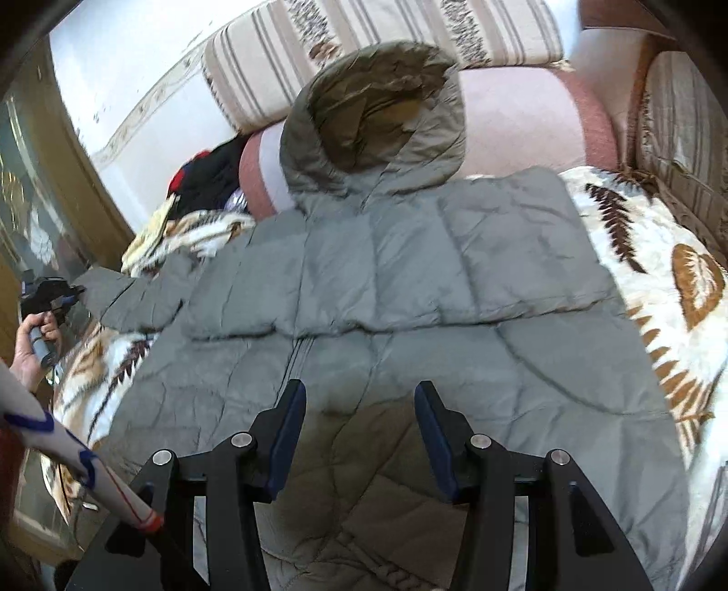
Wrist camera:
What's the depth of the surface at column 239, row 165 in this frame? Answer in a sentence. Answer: The z-distance from the camera to the surface at column 239, row 165 is 54.8 cm.
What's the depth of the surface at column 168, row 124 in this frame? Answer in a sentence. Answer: The z-distance from the camera to the surface at column 168, row 124 is 65.7 cm.
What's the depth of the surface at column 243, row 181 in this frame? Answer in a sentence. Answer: The z-distance from the camera to the surface at column 243, row 181 is 55.0 cm.
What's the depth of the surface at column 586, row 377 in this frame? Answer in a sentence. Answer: The z-distance from the camera to the surface at column 586, row 377 is 12.1 cm.
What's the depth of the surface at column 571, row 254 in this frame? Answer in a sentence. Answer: The z-distance from the camera to the surface at column 571, row 254 is 16.8 cm.
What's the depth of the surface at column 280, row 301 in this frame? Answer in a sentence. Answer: The z-distance from the camera to the surface at column 280, row 301 is 23.6 cm.
